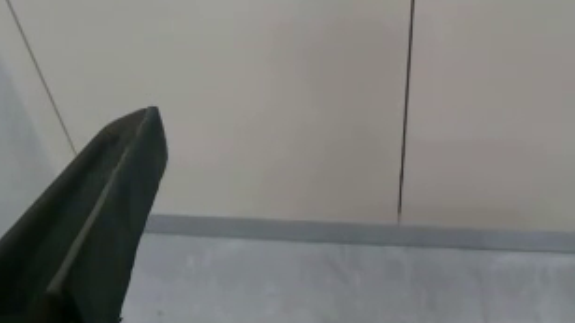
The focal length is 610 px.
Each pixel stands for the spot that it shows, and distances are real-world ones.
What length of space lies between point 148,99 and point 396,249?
415 mm

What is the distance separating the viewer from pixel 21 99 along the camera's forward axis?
0.713m

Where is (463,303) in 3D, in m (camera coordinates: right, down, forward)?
(0.239, 0.193, 0.808)

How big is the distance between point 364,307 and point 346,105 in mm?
307

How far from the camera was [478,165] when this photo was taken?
2.280 ft

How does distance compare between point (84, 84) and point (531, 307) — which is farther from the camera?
point (531, 307)

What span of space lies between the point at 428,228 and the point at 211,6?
40.0 cm

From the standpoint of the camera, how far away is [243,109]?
681 millimetres

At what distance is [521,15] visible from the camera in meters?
0.553

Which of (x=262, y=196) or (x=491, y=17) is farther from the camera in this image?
(x=262, y=196)

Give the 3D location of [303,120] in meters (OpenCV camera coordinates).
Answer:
(0.018, -0.046, 0.681)

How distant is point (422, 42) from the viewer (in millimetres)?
589

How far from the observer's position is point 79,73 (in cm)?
67.5

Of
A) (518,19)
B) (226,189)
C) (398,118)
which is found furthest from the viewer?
(226,189)

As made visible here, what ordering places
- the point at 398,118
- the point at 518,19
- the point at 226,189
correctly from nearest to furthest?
the point at 518,19 → the point at 398,118 → the point at 226,189

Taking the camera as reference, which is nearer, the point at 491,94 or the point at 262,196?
the point at 491,94

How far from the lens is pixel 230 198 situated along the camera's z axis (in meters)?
0.785

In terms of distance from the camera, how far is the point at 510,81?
607mm

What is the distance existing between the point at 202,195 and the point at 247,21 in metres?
0.268

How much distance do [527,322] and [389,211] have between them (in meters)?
0.239

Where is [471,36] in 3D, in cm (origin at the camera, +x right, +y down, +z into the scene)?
(17.9, -12.2, 57.8)

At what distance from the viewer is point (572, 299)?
2.598ft

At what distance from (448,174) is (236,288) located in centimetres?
34.2
